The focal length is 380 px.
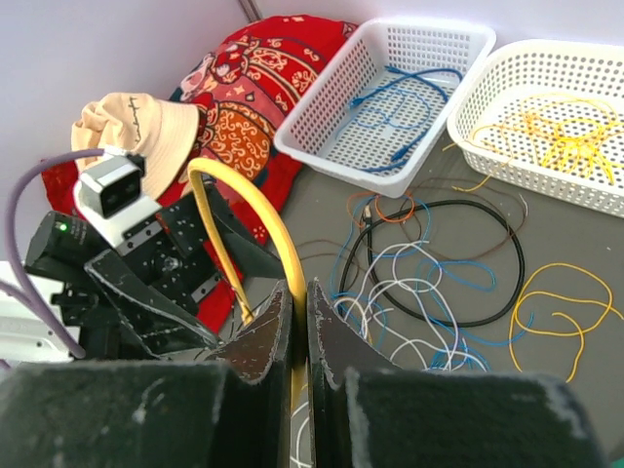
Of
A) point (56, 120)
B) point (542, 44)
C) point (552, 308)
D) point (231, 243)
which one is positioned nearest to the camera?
point (231, 243)

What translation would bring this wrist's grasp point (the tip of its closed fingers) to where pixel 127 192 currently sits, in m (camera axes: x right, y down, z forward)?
(-0.151, -0.058, 0.170)

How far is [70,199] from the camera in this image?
29.09 inches

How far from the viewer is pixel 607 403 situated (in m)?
0.430

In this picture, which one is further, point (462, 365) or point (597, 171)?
point (597, 171)

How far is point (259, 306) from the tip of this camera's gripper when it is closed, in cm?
51.4

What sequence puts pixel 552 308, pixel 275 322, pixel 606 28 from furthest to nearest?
pixel 606 28 → pixel 552 308 → pixel 275 322

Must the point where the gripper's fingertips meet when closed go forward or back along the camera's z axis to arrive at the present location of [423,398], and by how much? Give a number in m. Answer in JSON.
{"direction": "back", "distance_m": 0.117}

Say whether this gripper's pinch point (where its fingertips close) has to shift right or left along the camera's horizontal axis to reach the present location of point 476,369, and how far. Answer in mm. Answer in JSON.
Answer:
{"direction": "right", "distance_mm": 216}

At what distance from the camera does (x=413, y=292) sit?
56.6cm

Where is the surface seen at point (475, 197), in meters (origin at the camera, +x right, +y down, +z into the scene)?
(0.260, -0.063, 0.606)

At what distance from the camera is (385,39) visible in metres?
0.758

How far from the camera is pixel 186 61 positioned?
86.4cm

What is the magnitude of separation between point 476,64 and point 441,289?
36.1 cm

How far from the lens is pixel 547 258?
0.525 metres

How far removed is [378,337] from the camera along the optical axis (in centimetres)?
55.3

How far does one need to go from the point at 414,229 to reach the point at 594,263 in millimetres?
243

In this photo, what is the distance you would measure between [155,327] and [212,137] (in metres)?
0.443

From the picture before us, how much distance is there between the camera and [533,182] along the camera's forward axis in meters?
0.547

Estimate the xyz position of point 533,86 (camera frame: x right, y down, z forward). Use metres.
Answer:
(0.382, -0.260, 0.650)

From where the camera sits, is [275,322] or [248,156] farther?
[248,156]

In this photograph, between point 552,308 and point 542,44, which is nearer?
point 552,308

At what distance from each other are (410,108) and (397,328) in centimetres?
42.5

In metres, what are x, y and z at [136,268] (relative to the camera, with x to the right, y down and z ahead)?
(-0.148, 0.027, 0.322)

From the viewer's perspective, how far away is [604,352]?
0.453m

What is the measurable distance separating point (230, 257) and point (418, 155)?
0.320m

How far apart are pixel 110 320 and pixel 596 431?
561mm
